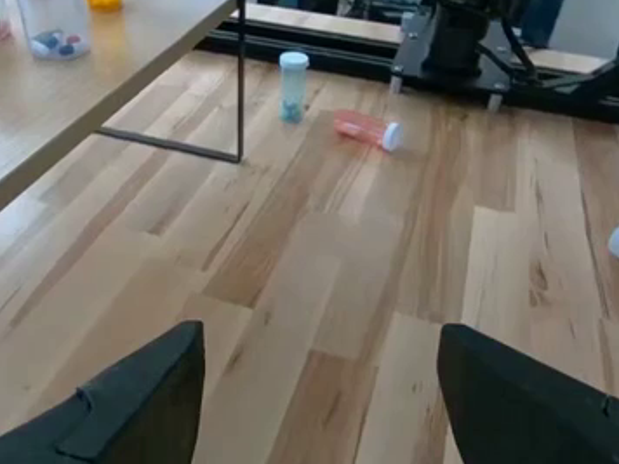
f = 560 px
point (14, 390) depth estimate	30.6 centimeters
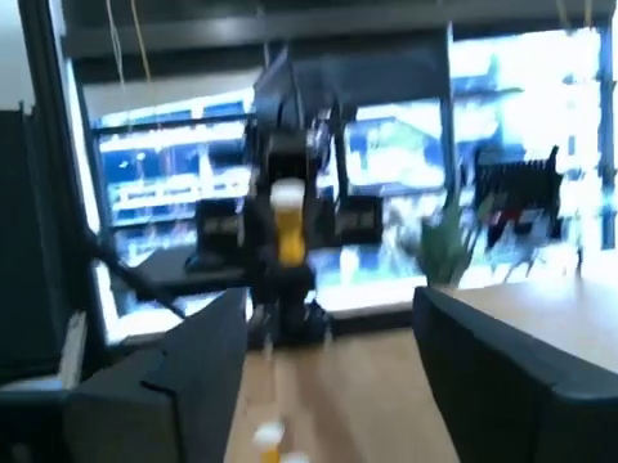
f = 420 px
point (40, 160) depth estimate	67.2 centimeters
